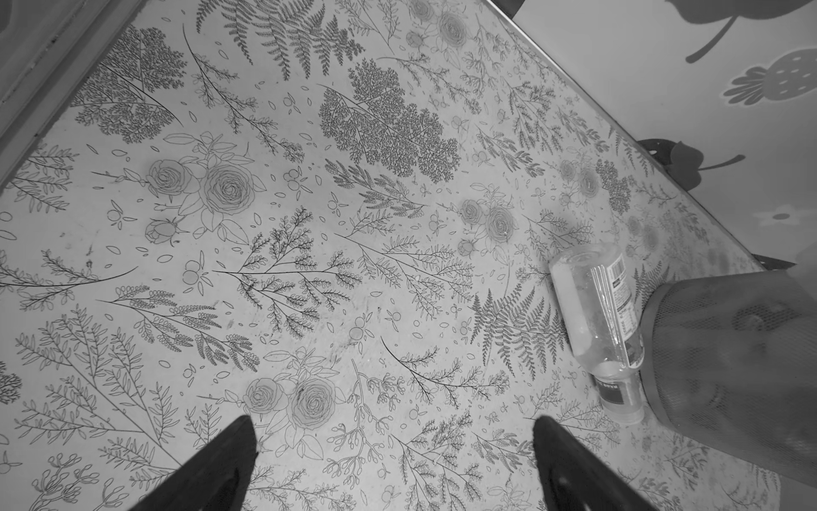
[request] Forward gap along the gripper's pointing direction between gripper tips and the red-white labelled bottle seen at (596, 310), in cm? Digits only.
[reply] 18.8
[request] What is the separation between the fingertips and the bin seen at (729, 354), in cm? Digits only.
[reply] 44.8
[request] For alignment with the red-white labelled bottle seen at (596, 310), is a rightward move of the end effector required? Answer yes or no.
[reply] yes
